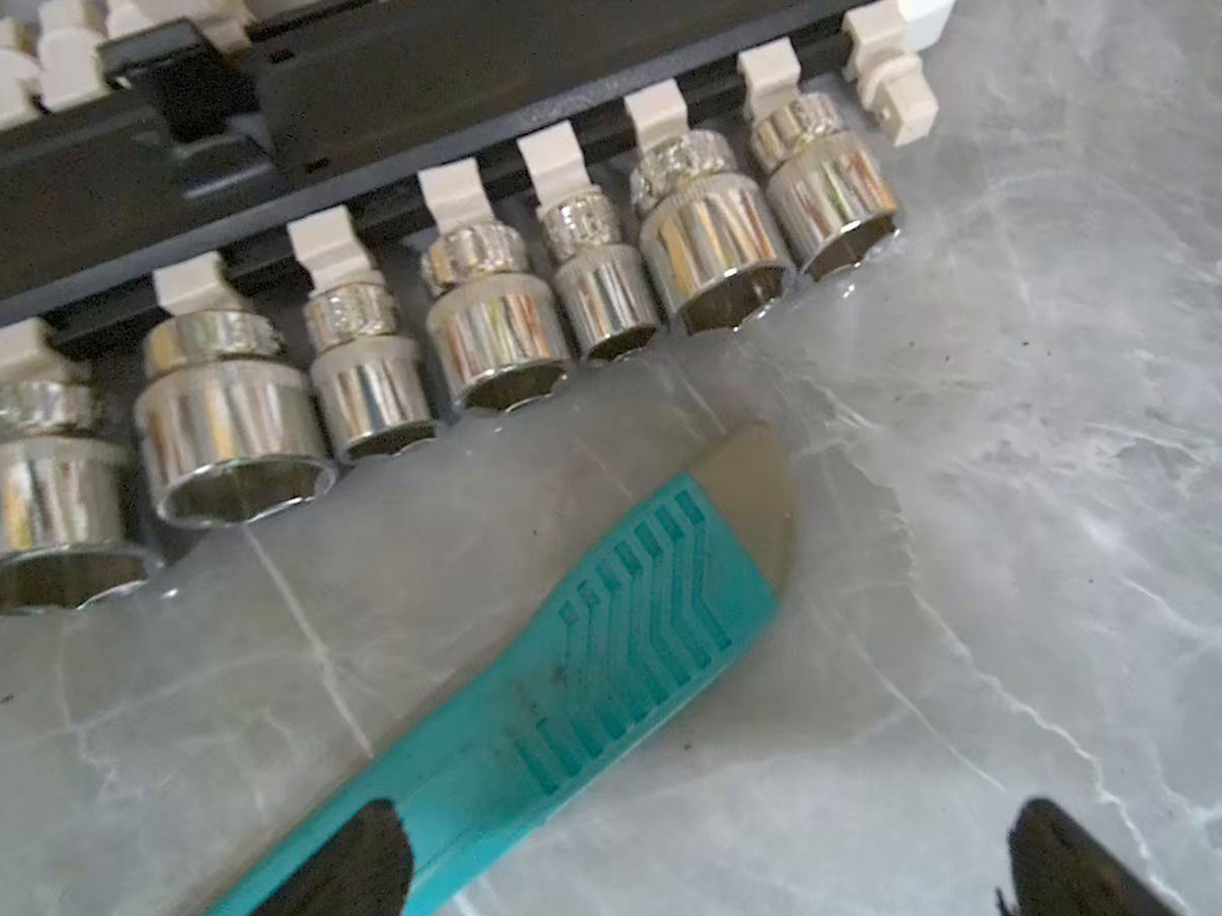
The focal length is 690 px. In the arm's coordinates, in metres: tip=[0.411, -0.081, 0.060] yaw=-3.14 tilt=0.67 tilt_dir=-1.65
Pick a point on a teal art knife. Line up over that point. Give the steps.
Teal art knife: pixel (579, 689)
Spot straight below the gripper: (692, 765)
Gap right in the picture ≈ -0.022 m
Gap up in the picture ≈ 0.016 m
Picture right, in the arm's axes = (cos(yaw), sin(yaw)) = (cos(-3.14), sin(-3.14)) = (-1.000, -0.002)
Picture up, in the arm's axes = (-sin(yaw), cos(yaw)) = (0.002, -1.000)
Move = gap right · picture right + gap up · picture up = -0.022 · (-1.000, -0.002) + 0.016 · (0.002, -1.000) = (0.022, -0.016) m
Goal = tip + move = (0.411, -0.081) + (0.022, -0.016) = (0.433, -0.097) m
Length of the move = √(0.022² + (-0.016)²) = 0.027 m
Already lined up (within 0.02 m)? 0.027 ≥ 0.02, so no
